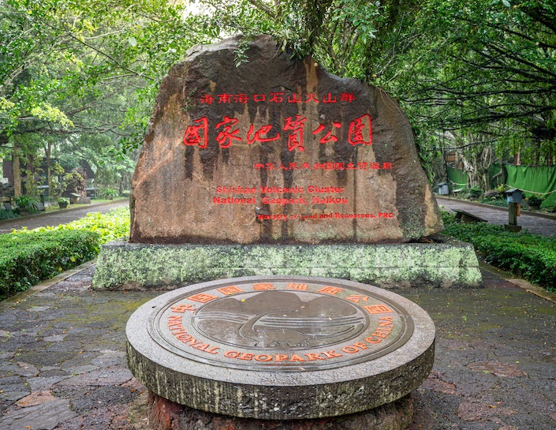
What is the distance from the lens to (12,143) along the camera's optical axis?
21.4 meters

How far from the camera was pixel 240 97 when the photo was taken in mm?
6031

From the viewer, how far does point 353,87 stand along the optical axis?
6059 mm

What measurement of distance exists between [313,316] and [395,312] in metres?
0.58

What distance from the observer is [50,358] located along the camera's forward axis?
380 centimetres

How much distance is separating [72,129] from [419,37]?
49.2 ft

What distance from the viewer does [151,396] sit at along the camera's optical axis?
277 centimetres

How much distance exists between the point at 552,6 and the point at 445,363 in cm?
525

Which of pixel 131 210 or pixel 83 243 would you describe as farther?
pixel 83 243

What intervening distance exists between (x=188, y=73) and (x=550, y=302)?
5251mm

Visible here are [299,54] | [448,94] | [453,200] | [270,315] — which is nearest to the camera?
[270,315]

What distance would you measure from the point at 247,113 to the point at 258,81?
1.44ft

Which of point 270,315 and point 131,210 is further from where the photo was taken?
point 131,210

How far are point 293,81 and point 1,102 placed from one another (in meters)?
7.84

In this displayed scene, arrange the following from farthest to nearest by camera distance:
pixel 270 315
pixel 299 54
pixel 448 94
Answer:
pixel 448 94, pixel 299 54, pixel 270 315

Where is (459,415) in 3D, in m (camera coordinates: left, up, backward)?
(-1.16, -1.28, -2.91)

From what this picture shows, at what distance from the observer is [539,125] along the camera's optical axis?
12.5 meters

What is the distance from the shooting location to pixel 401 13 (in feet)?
23.6

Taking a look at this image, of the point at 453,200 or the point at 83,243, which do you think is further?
the point at 453,200

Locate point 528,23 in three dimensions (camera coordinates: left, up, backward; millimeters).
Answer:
(-3955, 3022, -7180)

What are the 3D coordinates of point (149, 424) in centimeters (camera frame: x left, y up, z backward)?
(79, -128, -278)

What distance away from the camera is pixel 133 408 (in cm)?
302

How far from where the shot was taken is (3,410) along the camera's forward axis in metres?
2.97
